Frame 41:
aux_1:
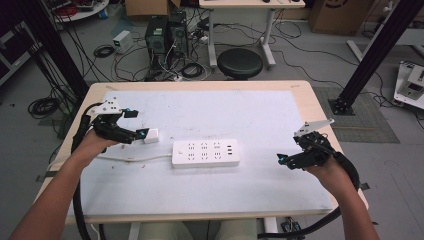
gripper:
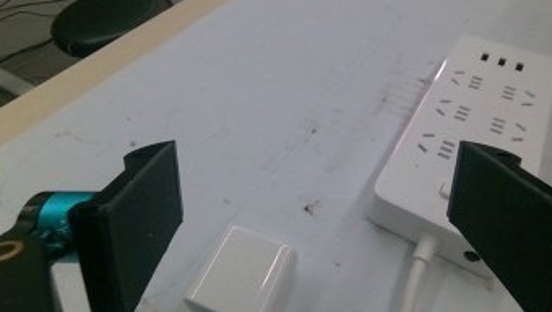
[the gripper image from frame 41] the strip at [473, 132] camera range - 0.245 metres.
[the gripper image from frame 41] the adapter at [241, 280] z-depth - 0.187 metres.
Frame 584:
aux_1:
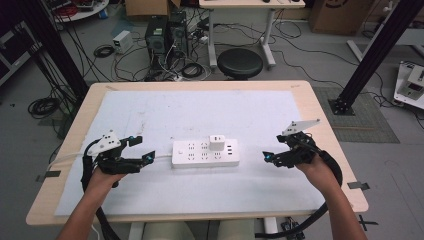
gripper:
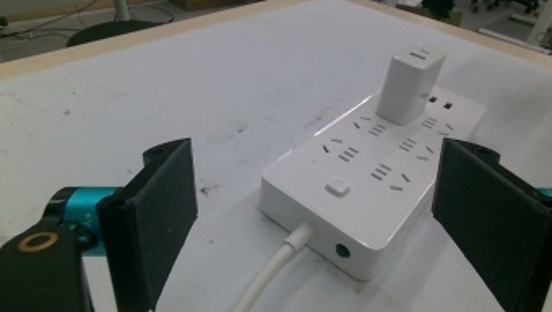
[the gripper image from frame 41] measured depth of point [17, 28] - 2.021 metres.
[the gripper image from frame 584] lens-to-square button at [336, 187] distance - 0.208 metres.
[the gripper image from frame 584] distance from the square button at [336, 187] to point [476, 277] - 0.098 metres.
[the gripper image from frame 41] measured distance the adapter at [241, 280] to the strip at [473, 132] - 0.188 metres.
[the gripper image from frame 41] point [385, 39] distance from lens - 0.388 metres.
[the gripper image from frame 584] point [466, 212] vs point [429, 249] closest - Point [466, 212].
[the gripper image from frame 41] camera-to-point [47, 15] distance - 2.112 metres.
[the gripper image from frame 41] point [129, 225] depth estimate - 0.074 metres.
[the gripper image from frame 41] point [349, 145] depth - 0.283 metres.
